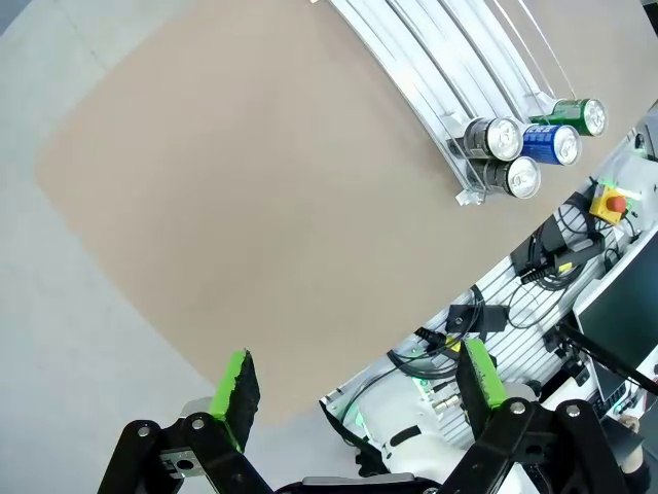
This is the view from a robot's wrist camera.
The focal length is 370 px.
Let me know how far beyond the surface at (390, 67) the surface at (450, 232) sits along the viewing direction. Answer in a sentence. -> I'd say 8.2 centimetres.
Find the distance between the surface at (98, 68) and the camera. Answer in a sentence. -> That's 110.3 centimetres.
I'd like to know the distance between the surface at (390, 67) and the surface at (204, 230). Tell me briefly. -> approx 33.7 centimetres
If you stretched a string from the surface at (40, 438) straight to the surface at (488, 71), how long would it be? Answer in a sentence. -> I'd say 247.2 centimetres.
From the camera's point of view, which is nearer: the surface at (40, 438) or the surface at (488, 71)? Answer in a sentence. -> It's the surface at (488, 71).
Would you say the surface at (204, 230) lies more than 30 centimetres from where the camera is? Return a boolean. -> True
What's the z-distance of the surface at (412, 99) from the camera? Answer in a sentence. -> It's 47.5 centimetres away.
